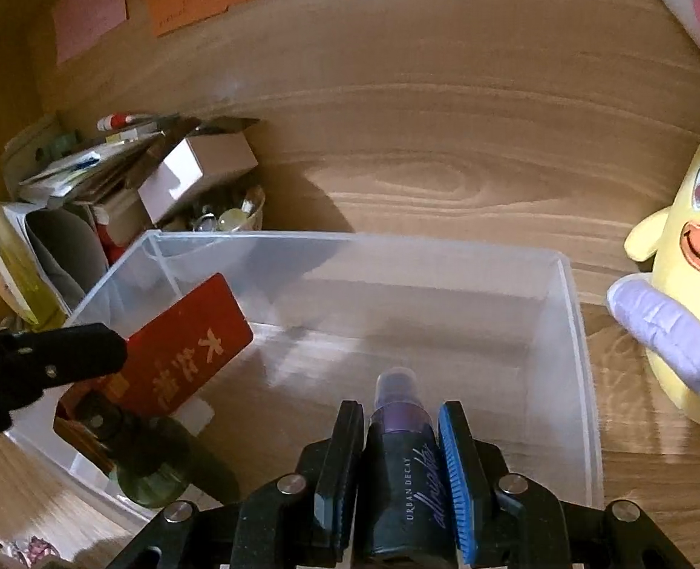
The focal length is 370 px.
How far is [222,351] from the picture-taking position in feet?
0.715

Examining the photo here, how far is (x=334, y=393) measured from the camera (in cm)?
20.6

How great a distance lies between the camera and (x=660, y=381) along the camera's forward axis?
5.69 inches

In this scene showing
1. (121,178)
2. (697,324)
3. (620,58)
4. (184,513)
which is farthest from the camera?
(121,178)

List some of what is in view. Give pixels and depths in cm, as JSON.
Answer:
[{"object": "dark bottle", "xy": [403, 501], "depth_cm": 7.5}]

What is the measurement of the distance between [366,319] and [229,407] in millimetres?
99

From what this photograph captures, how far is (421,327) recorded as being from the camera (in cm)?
21.2

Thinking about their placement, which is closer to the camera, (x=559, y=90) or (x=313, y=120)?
(x=559, y=90)

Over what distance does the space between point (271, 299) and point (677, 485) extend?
26.6 cm

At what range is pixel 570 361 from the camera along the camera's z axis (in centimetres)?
11.9

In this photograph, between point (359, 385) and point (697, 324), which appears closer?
point (697, 324)

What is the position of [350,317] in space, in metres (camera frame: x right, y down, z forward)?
(0.000, 0.020, 0.225)

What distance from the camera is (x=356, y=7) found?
0.199 meters

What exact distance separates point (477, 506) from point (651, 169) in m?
0.252

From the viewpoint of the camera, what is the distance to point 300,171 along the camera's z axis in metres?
0.297

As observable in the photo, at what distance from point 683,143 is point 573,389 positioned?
20.5cm

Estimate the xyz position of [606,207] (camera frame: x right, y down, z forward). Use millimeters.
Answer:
(182, -61, 219)

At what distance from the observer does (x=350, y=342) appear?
233 mm
